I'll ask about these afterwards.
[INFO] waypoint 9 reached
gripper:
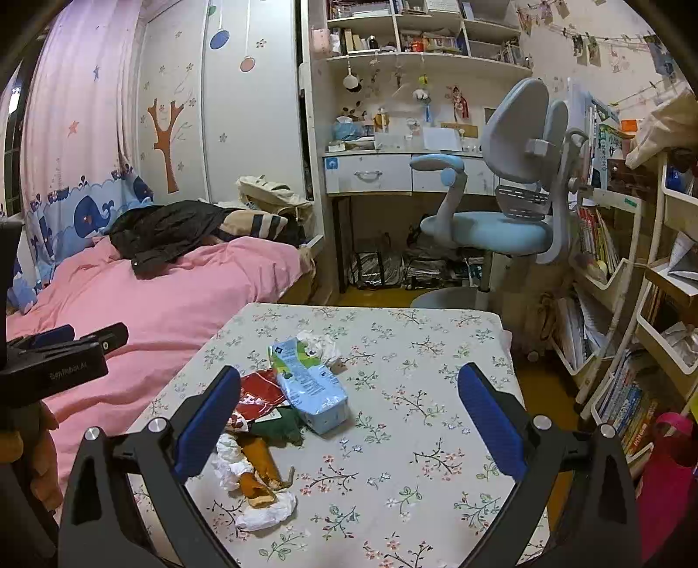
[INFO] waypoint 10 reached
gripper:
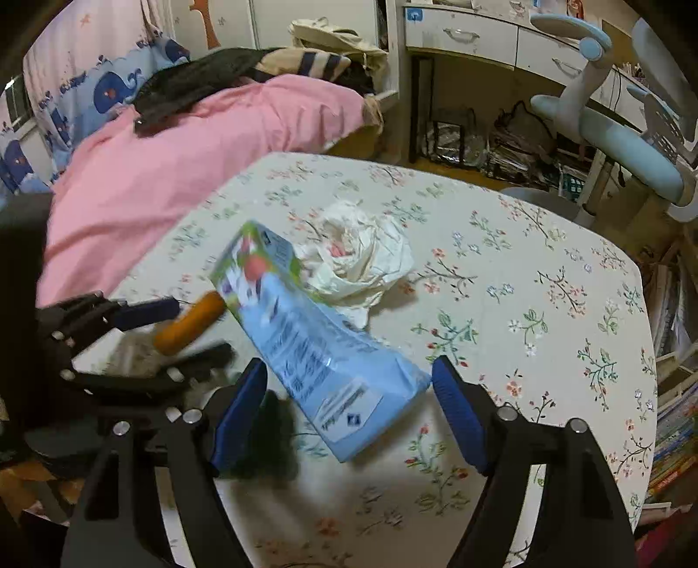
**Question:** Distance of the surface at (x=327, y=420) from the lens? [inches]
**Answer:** 3.9 inches

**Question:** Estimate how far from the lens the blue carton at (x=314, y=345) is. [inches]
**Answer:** 4.3 inches

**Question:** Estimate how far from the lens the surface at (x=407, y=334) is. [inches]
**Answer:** 6.3 inches

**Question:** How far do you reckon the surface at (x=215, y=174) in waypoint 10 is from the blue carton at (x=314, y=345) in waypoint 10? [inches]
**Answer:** 12.1 inches

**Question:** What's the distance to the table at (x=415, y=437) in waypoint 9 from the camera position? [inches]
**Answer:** 10.0 inches

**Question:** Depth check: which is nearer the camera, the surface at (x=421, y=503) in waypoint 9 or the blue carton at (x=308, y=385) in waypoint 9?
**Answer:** the surface at (x=421, y=503) in waypoint 9

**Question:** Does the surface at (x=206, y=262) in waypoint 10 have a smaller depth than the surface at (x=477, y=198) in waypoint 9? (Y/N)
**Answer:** Y

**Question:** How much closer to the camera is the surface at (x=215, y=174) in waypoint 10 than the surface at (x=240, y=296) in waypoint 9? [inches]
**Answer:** 11.2 inches

